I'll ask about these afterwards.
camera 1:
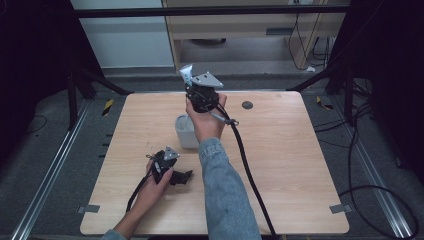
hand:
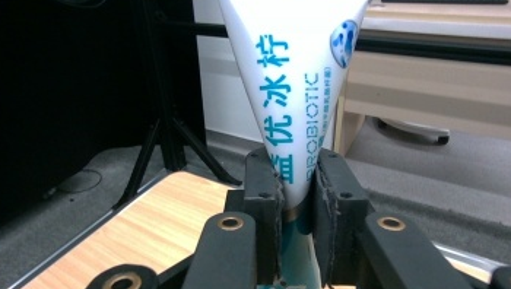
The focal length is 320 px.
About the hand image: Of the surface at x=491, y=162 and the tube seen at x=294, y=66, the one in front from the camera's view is the tube seen at x=294, y=66.
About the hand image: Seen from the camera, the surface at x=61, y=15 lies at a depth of 113 cm.
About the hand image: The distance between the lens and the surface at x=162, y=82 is 131 cm.
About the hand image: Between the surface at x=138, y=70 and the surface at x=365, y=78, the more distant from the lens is the surface at x=138, y=70.
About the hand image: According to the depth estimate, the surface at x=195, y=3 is 125 cm from the camera.
